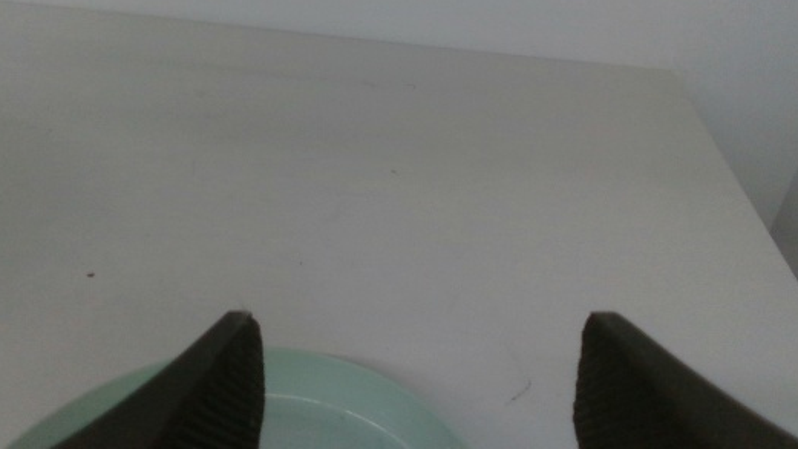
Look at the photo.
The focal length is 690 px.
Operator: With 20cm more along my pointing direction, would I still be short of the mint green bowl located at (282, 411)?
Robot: no
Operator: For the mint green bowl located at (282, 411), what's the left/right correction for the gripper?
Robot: left 50mm
